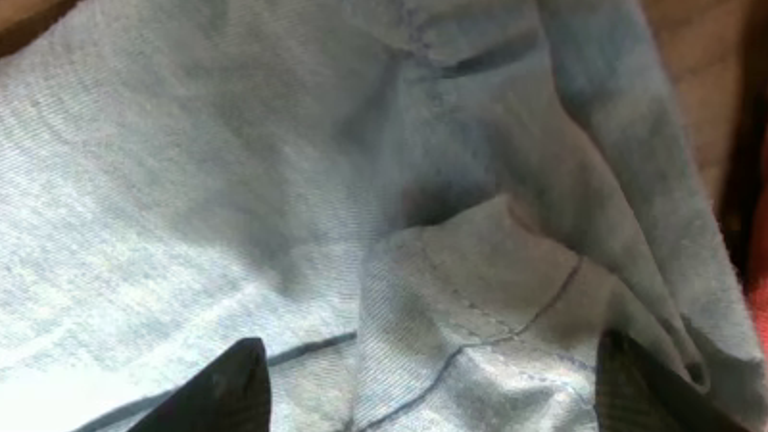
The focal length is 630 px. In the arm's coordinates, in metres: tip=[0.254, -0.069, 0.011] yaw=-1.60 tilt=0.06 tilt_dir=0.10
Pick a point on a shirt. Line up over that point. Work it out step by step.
Shirt: pixel (206, 162)
Spot straight below the gripper: (427, 363)
Error right in the image ~ -0.036 m
Error up in the image ~ 0.031 m
Image right, in the arm's axes = (cos(yaw), sin(yaw)) = (cos(-1.60), sin(-1.60)) = (-0.029, -1.000)
Image up, in the arm's axes = (-sin(yaw), cos(yaw)) = (1.000, -0.029)
Move = error right * image right + error up * image up = -0.036 * (-0.029, -1.000) + 0.031 * (1.000, -0.029) = (0.032, 0.035) m
Goal = tip + move = (0.254, -0.069) + (0.032, 0.035) = (0.286, -0.034) m
Distance to move = sqrt(0.032**2 + 0.035**2) = 0.047 m
Lined up before the move (within 0.02 m)? 0.047 >= 0.02, so no
